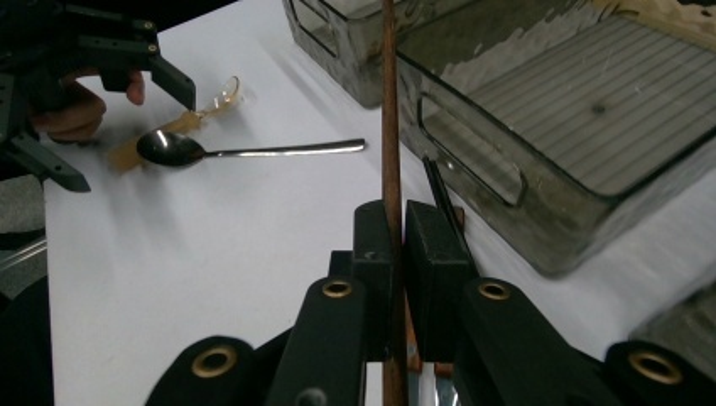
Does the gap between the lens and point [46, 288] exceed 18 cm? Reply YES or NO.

YES

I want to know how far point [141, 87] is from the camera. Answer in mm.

276

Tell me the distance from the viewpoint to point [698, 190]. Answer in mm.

215

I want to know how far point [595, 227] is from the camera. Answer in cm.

15.4

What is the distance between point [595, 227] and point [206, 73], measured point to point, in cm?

36.8

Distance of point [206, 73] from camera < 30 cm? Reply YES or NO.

NO

